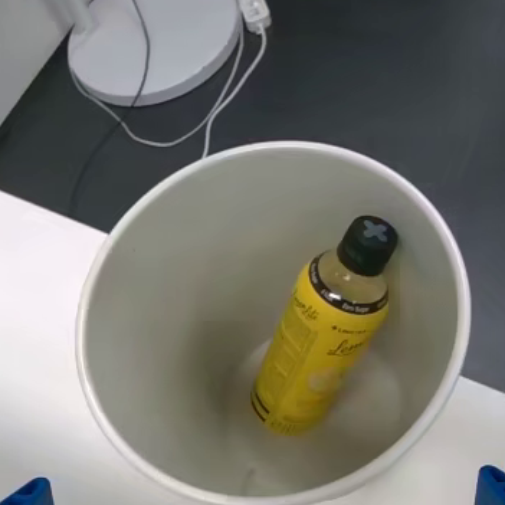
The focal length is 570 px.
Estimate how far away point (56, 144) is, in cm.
168.0
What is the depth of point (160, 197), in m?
0.335
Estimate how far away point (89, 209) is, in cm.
155.2
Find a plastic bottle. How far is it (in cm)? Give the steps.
Location: (320, 334)
Endpoints: (286, 307), (368, 341)
Apparent span = sqrt((368 - 286)^2 + (341 - 307)^2) = 89 px
Real span ≈ 5.9 cm
Distance from the camera = focal length * real span / apparent span = 570 * 5.9 / 89 = 37.8 cm
